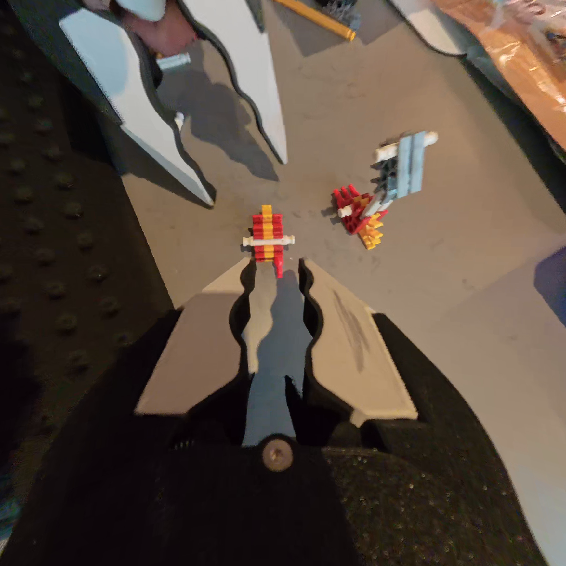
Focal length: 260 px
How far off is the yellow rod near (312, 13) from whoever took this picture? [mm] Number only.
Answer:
242
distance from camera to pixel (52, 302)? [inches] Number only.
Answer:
5.7
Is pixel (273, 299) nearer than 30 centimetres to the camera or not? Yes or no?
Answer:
Yes.
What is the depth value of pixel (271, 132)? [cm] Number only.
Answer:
15.9
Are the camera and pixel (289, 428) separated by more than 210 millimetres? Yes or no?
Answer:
No.
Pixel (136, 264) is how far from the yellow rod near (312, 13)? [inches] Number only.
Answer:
10.7
